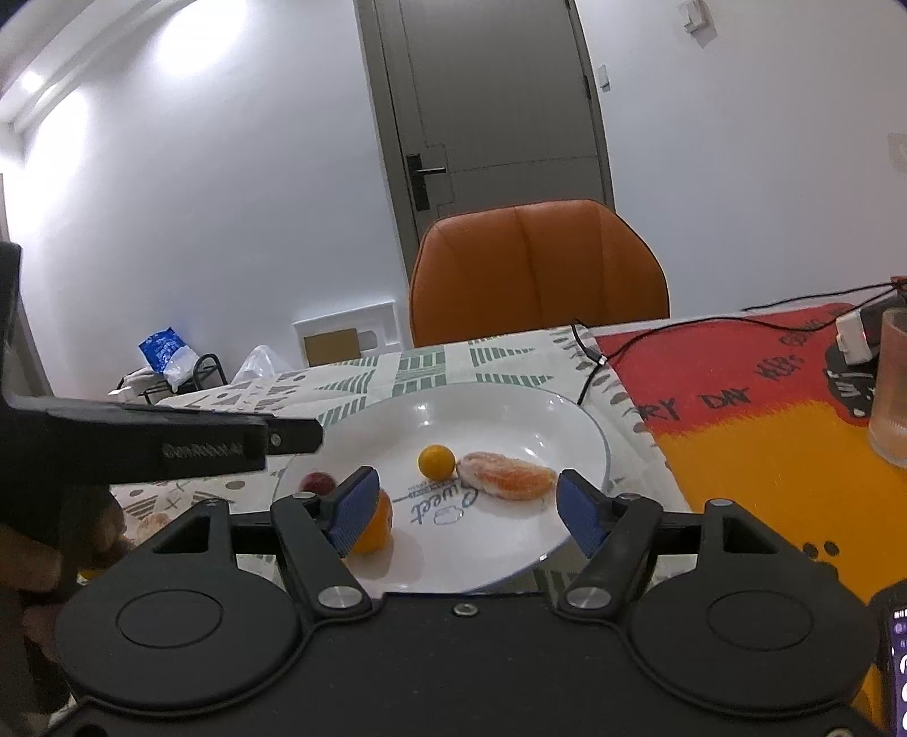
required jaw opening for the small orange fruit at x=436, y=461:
25 mm
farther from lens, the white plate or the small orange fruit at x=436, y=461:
the small orange fruit
